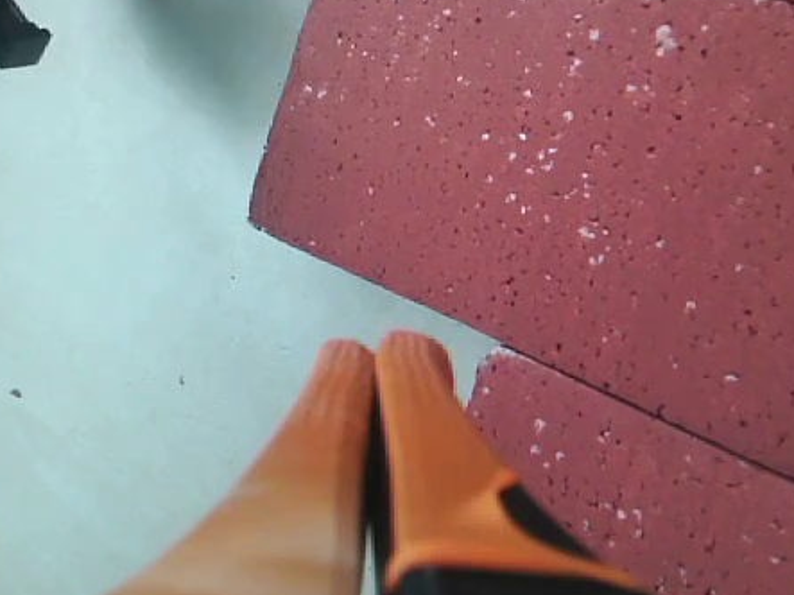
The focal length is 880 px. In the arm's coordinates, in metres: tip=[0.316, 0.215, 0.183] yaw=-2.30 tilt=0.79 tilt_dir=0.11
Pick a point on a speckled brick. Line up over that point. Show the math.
Speckled brick: pixel (685, 192)
Going straight down, the gripper lands at: (700, 356)
Gap right in the image: about -0.002 m
Gap up in the image: about 0.045 m
Image right, in the arm's axes = (cos(yaw), sin(yaw)) = (cos(-2.30), sin(-2.30)) = (-0.666, -0.746)
Image up, in the arm's axes = (-sin(yaw), cos(yaw)) = (0.746, -0.666)
Move = gap right * image right + gap up * image up = -0.002 * (-0.666, -0.746) + 0.045 * (0.746, -0.666) = (0.035, -0.028) m
Target = tip + move = (0.316, 0.215) + (0.035, -0.028) = (0.351, 0.187) m
Distance to move = sqrt(0.035^2 + (-0.028)^2) = 0.045 m
Lined up before moving (within 0.02 m)? 0.045 >= 0.02, so no
